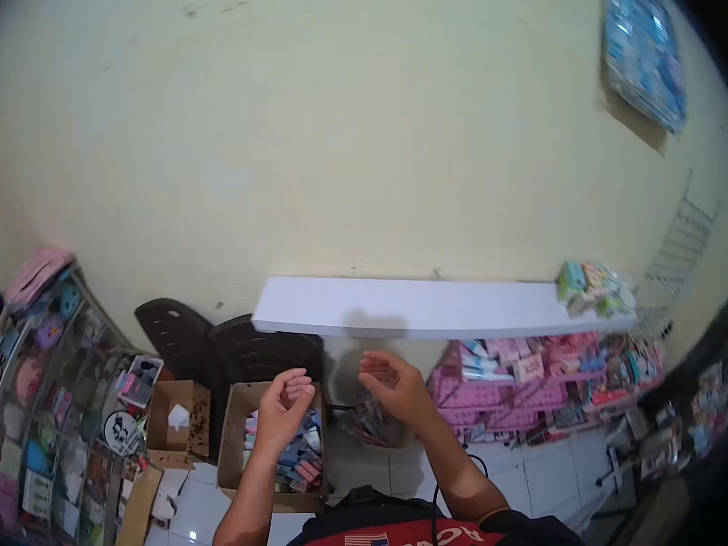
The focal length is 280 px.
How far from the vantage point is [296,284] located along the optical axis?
2.293 feet

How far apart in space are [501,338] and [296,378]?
24.96 inches

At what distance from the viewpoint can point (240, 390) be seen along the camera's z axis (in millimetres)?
839

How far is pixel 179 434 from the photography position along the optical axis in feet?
2.65

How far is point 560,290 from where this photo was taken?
658 millimetres

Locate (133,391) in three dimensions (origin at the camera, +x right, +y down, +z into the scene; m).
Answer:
(-1.143, 0.621, 0.960)

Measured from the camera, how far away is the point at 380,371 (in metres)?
0.46

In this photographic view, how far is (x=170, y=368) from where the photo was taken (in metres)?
1.09

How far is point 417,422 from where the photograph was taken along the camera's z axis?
14.32 inches

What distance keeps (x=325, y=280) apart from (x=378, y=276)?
13.5cm

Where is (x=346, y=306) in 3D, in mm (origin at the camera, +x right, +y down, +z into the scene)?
(-41, 81, 671)

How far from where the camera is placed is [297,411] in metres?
0.38

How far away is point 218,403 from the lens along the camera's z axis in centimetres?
103.3

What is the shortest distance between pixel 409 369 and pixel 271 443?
0.771 feet

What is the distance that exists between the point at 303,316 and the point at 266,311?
9.7cm

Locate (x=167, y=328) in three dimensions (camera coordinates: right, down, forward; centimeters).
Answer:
(-81.1, 24.1, 94.4)
